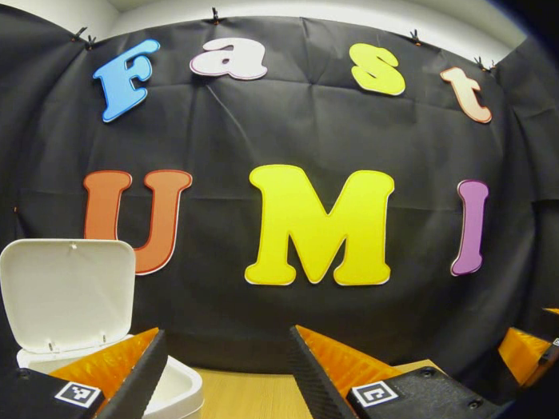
1. closer to camera: pixel [407, 120] or pixel [64, 275]?
Pixel [64, 275]
2. How far back from the lens is pixel [247, 151]?
~0.592 m
3. Tell me how far into the scene pixel [168, 145] sits, measured from the camera.
~0.586 m
4. Is pixel [122, 240] less than 0.42 m out from the lens?
No
5. Find the real distance, not the image one, between pixel [168, 145] and pixel [247, 151].
~0.205 m
6. Where along the depth axis is pixel [217, 308], counting from the camera?
~0.531 m
7. Say the depth of pixel [107, 69].
~0.607 m
